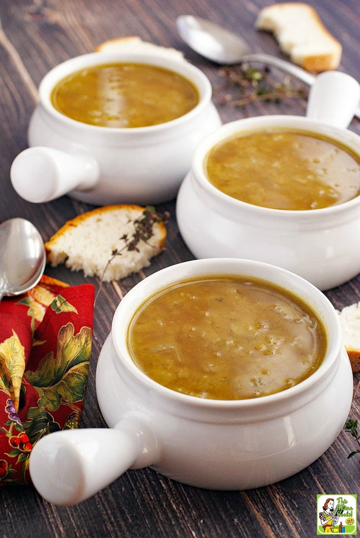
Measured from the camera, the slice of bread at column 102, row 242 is 0.630 m away.
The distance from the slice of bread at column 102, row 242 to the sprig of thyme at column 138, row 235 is 0.026 m.
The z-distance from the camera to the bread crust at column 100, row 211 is 0.654 m.
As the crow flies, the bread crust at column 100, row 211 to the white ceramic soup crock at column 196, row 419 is 0.236 m.
